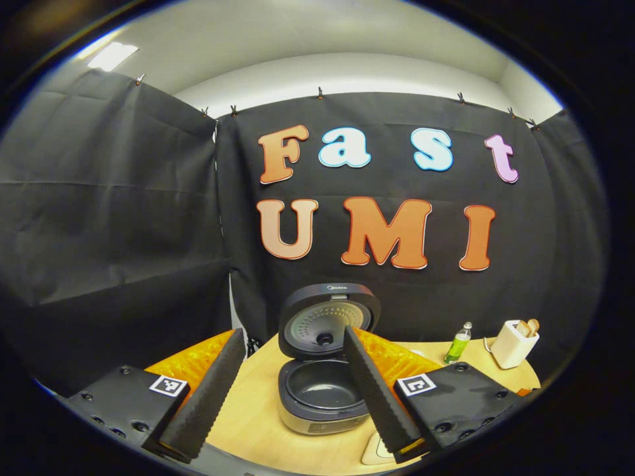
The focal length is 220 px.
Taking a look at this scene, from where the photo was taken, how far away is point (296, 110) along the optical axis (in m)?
0.936

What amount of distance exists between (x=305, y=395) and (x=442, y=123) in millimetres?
1294

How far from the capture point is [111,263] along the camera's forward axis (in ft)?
1.467

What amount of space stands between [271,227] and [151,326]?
770mm

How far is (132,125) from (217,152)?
599 millimetres

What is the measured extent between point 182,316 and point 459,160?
4.868 ft

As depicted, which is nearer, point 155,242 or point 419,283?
point 155,242

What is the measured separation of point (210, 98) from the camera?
1034 mm

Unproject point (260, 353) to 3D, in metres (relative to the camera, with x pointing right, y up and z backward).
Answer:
(-0.208, -0.519, -0.698)

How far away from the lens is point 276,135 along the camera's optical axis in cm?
97.0

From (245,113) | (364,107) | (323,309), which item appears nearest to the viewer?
(323,309)

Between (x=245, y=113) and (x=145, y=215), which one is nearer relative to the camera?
(x=145, y=215)

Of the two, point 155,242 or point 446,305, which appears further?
point 446,305

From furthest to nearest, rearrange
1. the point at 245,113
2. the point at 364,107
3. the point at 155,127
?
1. the point at 245,113
2. the point at 364,107
3. the point at 155,127

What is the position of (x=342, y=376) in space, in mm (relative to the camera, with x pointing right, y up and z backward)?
(78, -402, -434)

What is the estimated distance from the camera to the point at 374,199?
2.820ft

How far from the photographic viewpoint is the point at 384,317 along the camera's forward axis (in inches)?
34.06

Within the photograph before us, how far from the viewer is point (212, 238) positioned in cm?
103.3

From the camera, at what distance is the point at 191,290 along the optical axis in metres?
0.828

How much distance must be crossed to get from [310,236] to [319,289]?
57.6 cm

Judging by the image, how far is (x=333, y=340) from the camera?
46.3 centimetres

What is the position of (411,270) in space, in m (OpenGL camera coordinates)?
(0.401, -0.151, -0.829)

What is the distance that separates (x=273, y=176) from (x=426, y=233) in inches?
30.14
